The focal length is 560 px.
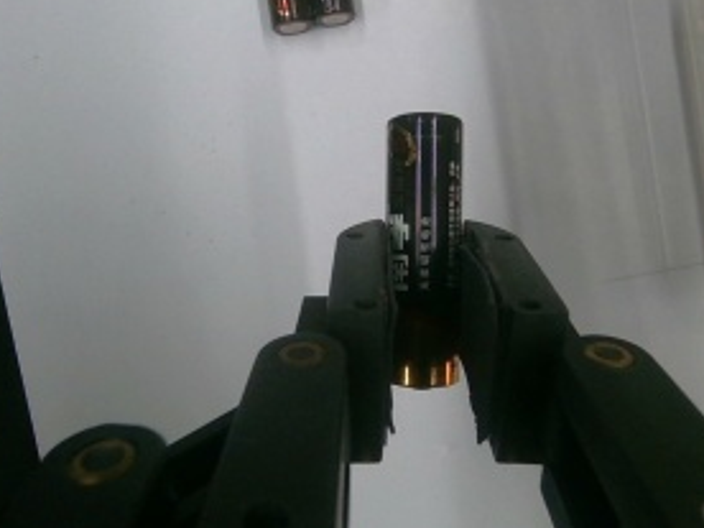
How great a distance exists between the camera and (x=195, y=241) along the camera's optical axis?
0.650 ft

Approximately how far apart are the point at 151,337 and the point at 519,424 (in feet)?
0.510

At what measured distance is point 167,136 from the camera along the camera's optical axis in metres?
0.195

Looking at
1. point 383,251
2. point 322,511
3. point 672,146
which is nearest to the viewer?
point 322,511

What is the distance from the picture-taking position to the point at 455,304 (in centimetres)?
10.2

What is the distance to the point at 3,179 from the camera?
199 millimetres

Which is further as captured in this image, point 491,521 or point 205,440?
point 491,521

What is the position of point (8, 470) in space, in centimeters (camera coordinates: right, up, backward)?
(-16.9, -10.2, -28.2)

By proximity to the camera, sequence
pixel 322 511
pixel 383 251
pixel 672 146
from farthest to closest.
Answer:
pixel 672 146 > pixel 383 251 > pixel 322 511

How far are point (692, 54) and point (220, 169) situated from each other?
0.555 feet

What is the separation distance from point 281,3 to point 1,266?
0.134 metres

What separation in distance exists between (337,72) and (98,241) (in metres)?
0.103

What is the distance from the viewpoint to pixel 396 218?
10.2 centimetres

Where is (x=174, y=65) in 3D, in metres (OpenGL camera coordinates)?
(-0.061, 0.069, -0.192)

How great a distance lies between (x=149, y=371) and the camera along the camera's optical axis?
20.3cm

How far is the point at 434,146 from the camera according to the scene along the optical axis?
3.82 inches

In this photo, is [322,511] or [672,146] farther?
[672,146]

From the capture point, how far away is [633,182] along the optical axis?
0.623 feet

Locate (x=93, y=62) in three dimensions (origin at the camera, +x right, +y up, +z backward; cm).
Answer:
(-8.9, 7.0, -19.4)

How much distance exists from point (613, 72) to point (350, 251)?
0.144 metres

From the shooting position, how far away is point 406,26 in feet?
0.620

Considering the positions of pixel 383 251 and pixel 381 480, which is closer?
pixel 383 251

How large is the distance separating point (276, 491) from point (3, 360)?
0.927ft
